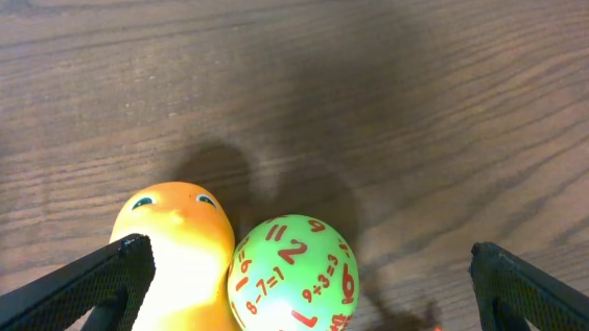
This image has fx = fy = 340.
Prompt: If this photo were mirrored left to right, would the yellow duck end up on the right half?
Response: Yes.

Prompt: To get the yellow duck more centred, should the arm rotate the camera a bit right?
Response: No.

